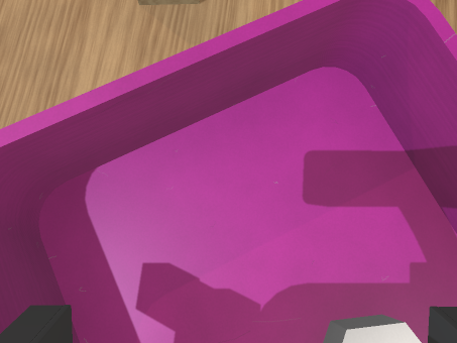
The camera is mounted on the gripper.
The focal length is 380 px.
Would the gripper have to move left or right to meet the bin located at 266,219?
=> right
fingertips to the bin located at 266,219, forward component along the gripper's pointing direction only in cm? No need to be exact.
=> 6
